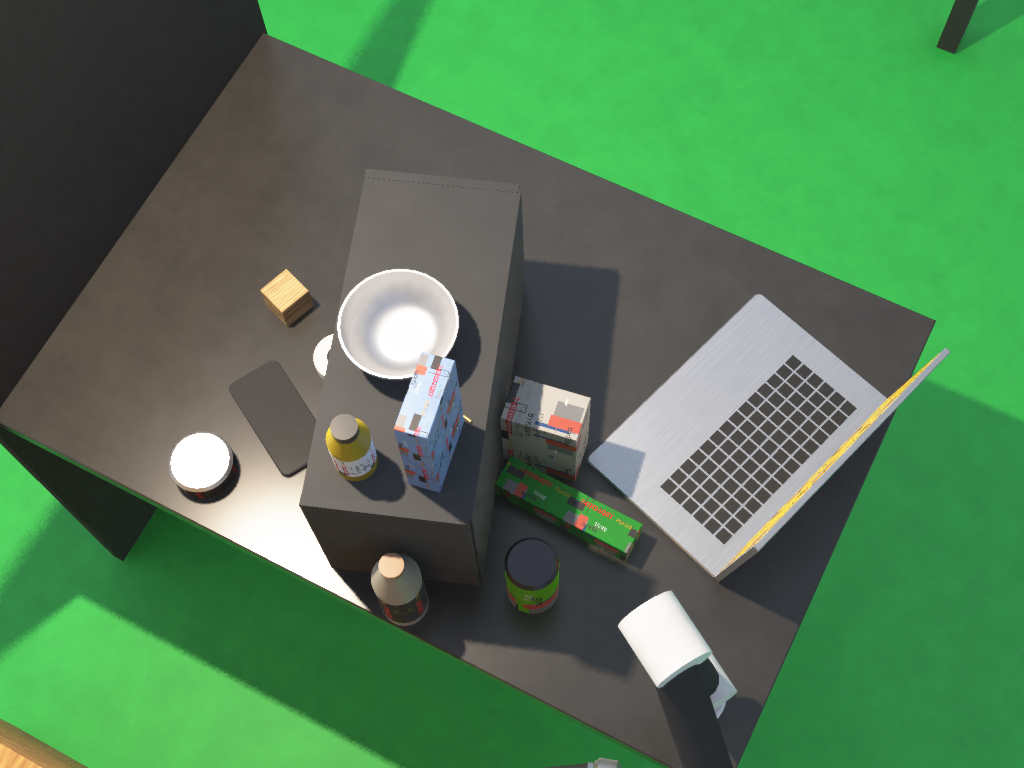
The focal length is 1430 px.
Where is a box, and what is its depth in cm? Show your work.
Position in the image: (568, 508)
Edges: (501, 473), (634, 543)
Apparent size = √((634 - 501)² + (543 - 473)²) = 150 px
True size ≈ 19.2 cm
Depth = focal length · true size / apparent size = 1430 · 19.2 / 150 = 183.0 cm
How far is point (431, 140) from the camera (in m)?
2.09
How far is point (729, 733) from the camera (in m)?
1.74
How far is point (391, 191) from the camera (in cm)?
175.7
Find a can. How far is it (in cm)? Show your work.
Position in the image: (202, 465)
Edges: (187, 435), (217, 494)
Apparent size = √((217 - 187)² + (494 - 435)²) = 66 px
True size ≈ 9.0 cm
Depth = focal length · true size / apparent size = 1430 · 9.0 / 66 = 195.0 cm
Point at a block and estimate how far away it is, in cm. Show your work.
Position in the image: (287, 297)
Edges: (273, 280), (301, 315)
Apparent size = √((301 - 273)² + (315 - 280)²) = 45 px
True size ≈ 6.1 cm
Depth = focal length · true size / apparent size = 1430 · 6.1 / 45 = 193.8 cm
